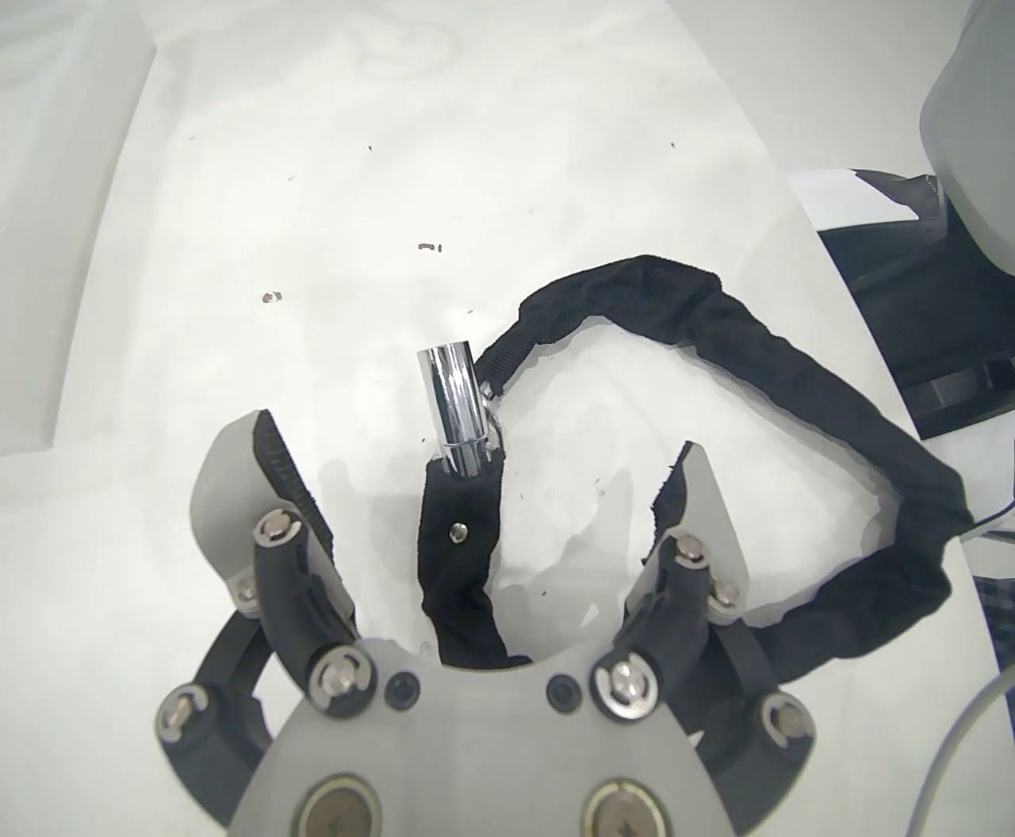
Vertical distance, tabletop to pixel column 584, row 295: 2.0 cm
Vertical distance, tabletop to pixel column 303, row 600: 8.2 cm
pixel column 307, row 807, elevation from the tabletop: 10.1 cm
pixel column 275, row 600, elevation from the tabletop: 8.2 cm
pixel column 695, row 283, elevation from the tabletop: 2.1 cm
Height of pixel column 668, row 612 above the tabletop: 8.1 cm
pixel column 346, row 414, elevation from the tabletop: 0.0 cm
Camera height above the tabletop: 16.0 cm
